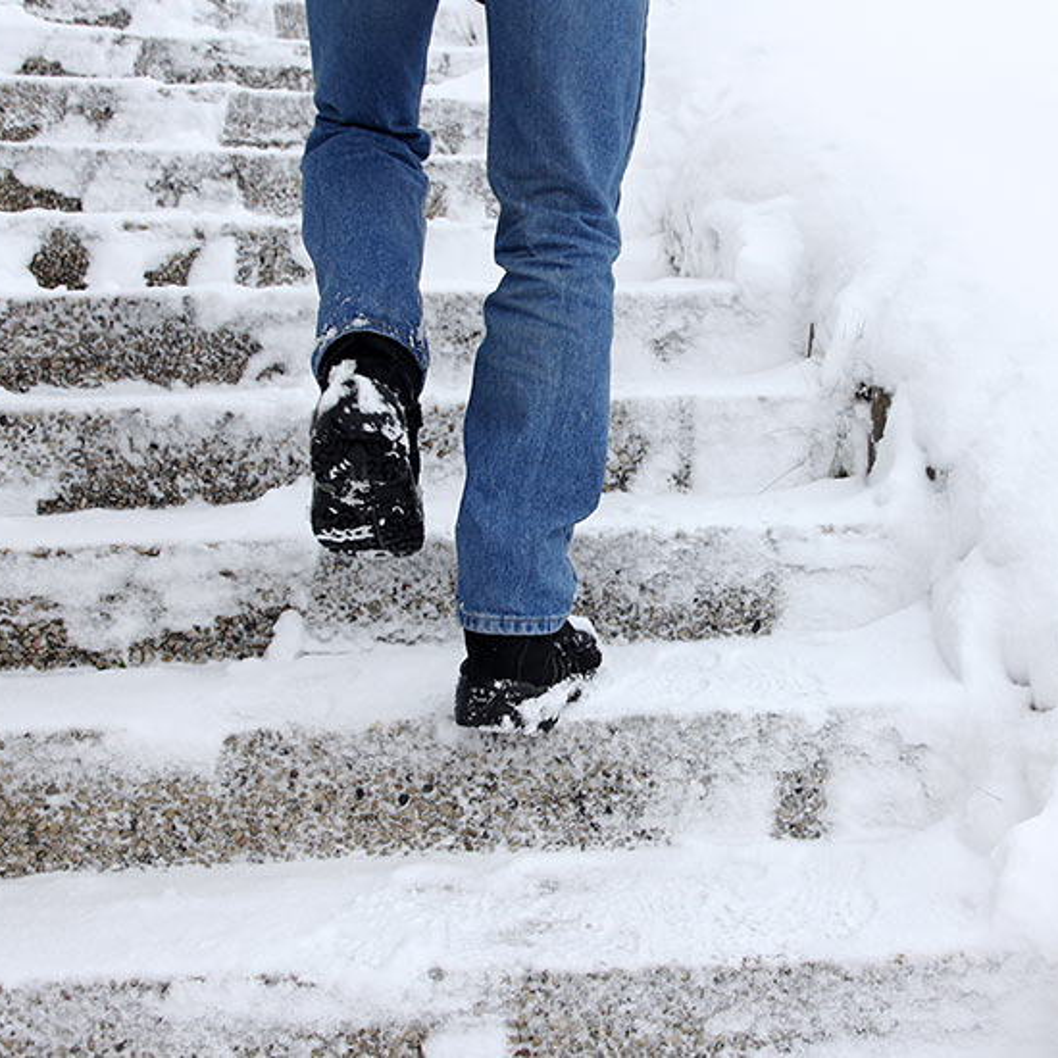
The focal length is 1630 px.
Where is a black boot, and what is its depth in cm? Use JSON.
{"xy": [366, 449], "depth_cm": 187.8}
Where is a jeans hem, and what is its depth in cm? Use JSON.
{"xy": [372, 329], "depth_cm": 194.2}
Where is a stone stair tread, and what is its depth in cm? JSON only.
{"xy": [406, 691], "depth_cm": 206.7}
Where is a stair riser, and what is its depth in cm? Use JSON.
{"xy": [345, 789], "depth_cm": 201.0}
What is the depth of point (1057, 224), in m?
2.499
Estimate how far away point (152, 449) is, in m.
2.340
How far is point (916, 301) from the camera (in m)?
2.465
